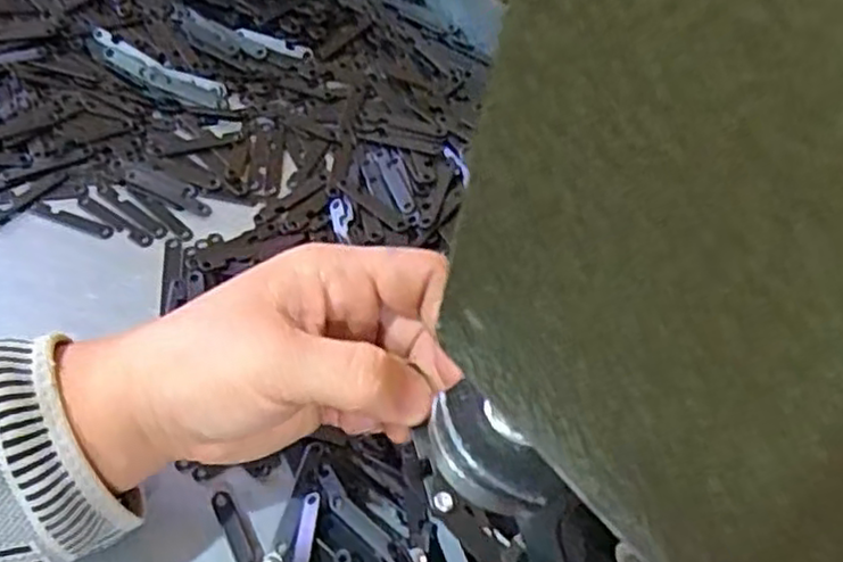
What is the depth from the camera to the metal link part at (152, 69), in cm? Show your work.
Edges: (88, 42), (235, 110)
Physical size across the line of sight: about 9.6 cm
Size in the image = sqrt((235 - 88)^2 + (110 - 42)^2) = 162 px
Focal length: about 790 px
Depth = focal length * physical size / size in the image = 790 * 9.6 / 162 = 46.8 cm
